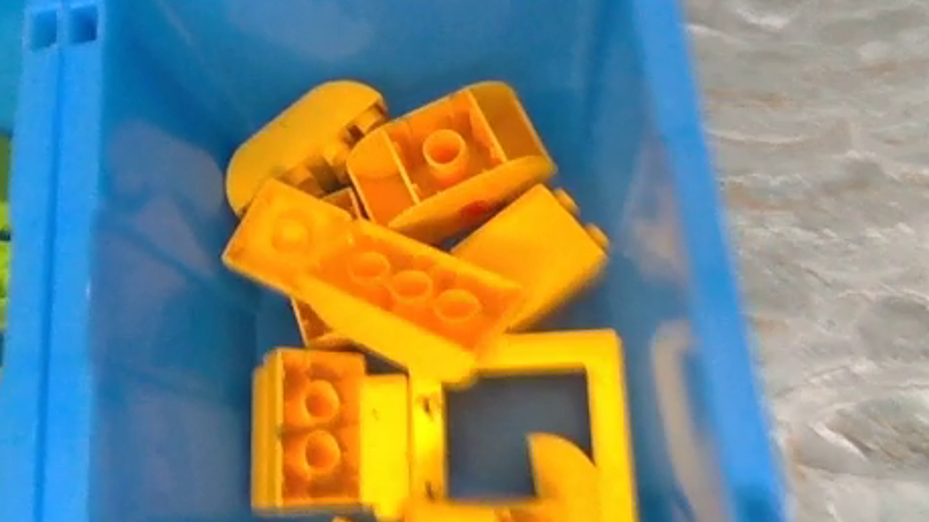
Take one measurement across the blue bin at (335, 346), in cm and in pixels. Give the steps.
Real span ≈ 14.9 cm
Edges: (47, 395), (734, 280)
Span in pixels = sqrt((734 - 47)^2 + (395 - 280)^2) = 697 px
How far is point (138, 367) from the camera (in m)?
0.194
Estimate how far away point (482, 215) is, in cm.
26.1
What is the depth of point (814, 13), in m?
0.301
